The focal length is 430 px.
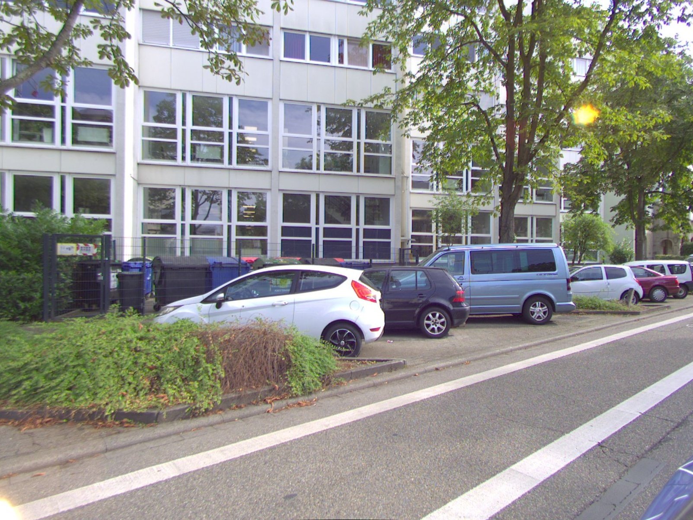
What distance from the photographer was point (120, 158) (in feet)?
49.6

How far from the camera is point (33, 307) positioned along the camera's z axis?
363 inches

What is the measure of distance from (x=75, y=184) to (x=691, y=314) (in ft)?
72.9

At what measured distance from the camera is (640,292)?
14.8 m

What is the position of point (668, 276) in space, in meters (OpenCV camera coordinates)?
(12.49, 0.63, 16.65)

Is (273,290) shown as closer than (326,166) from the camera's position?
Yes

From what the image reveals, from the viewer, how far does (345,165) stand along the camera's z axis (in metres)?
19.1

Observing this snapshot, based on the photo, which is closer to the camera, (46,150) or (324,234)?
(46,150)

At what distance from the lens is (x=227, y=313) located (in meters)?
6.61

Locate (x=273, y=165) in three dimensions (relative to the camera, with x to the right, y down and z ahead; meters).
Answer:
(-3.07, -3.82, 17.96)

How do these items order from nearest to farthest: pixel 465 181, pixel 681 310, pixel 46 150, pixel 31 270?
pixel 31 270 → pixel 681 310 → pixel 46 150 → pixel 465 181

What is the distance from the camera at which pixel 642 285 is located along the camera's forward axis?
14.8m

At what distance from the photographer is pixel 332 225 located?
734 inches

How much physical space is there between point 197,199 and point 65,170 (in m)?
7.67

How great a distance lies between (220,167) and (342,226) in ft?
18.4

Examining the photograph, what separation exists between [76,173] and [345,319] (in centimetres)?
1291

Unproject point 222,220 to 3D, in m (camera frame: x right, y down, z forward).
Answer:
(-5.08, -1.54, 17.60)

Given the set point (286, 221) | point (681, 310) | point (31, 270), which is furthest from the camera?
point (286, 221)

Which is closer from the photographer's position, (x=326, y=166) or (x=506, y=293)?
(x=506, y=293)

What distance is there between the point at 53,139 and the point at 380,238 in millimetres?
12913

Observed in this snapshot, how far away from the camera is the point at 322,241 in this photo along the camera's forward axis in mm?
18554

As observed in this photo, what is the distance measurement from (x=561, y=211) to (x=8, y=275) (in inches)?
1102

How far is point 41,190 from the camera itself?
63.7 feet
